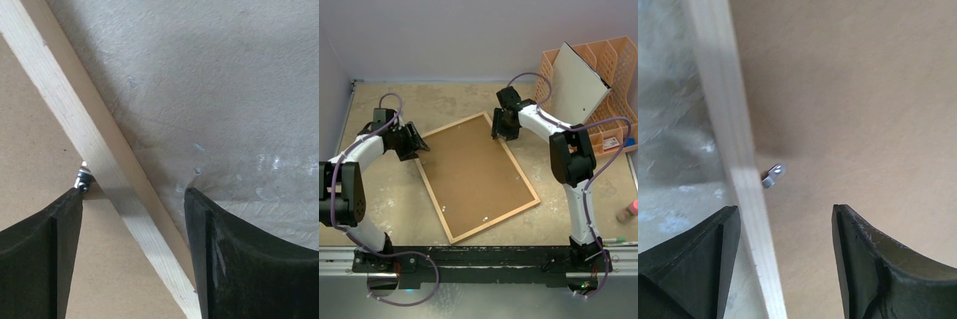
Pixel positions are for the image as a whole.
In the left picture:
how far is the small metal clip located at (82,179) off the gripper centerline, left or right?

0.026 metres left.

